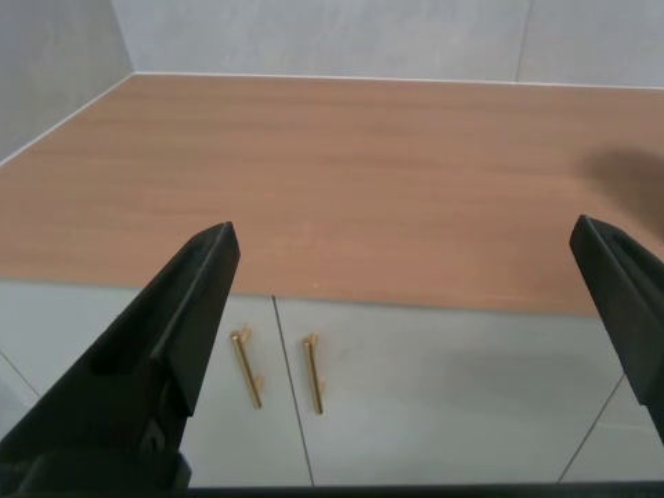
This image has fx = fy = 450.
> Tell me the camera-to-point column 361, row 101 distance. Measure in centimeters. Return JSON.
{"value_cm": 78.3}
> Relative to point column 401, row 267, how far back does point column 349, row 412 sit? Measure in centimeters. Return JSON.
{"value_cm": 17.2}
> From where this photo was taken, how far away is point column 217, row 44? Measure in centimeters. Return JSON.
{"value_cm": 87.6}
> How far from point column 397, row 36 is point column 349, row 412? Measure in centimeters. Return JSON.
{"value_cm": 65.1}
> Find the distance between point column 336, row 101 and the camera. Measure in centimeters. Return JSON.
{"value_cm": 78.6}
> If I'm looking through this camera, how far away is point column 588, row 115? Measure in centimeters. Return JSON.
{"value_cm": 71.5}
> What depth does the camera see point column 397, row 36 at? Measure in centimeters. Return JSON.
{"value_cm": 81.1}
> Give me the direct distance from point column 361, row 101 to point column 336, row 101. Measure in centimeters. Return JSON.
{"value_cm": 4.3}
